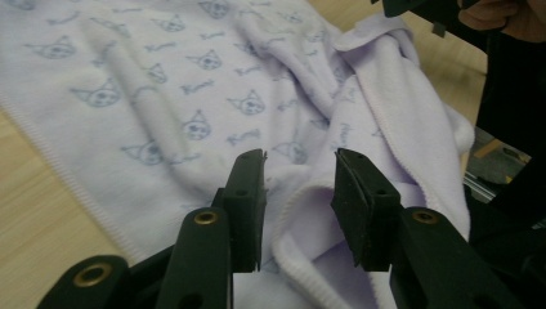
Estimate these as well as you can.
Which of point (x=115, y=108) and point (x=242, y=98) is the camera farther from?
Answer:
point (x=242, y=98)
Could you figure out which of the folded hem located at (x=299, y=213) and point (x=414, y=153) is farther away?
Answer:
point (x=414, y=153)
is the camera less than 40cm away from point (x=303, y=70)
Answer:
yes
If I'm looking through this camera, how far away is point (x=182, y=65), in centimetres?
Answer:
23.5
nearer the camera? point (x=85, y=159) or point (x=219, y=122)
Answer:
point (x=85, y=159)
Measure point (x=219, y=122) to the folded hem located at (x=299, y=213), straight line. (Unit: centimetres)
Answer:
9.9
